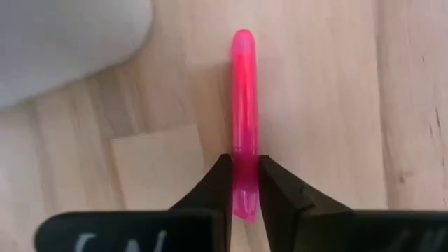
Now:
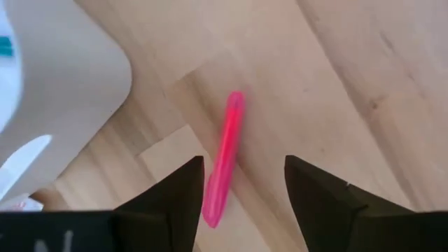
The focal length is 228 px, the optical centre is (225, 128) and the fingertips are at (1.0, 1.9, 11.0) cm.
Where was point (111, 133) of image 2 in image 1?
[81, 94]
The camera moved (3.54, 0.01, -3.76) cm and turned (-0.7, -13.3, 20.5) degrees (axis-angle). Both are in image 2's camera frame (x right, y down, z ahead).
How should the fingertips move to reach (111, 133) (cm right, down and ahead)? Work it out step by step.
Match in image 1: (81, 94)
Lens distortion: small
Without the rotation = (81, 94) rotated by (0.7, 13.3, -20.5) degrees = (143, 133)
Parallax in x = 143 - 111 = 32 px
Pixels from centre = 143 - 225 = -82 px
Depth = (focal length × move right - pixels from centre × move ahead) / parallax = (228 × 3.54 - (-82) × (-3.76)) / 32 = (807.12 - 308.32) / 32 = 498.8 / 32 = 15.6 cm
Right of the camera = (x - centre x) × depth / focal length = (111 - 225) × 15.6 / 228 = -7.8 cm
Down from the camera = (y - centre y) × depth / focal length = (133 - 128) × 15.6 / 228 = 0.3 cm
From the fingertips = (right, down, depth) - fingertips = (-7.8, 0.3, 15.6) - (1.0, 1.9, 11.0) = (-8.8, -1.6, 4.6) cm
Would closing now pinch that exact spot? no
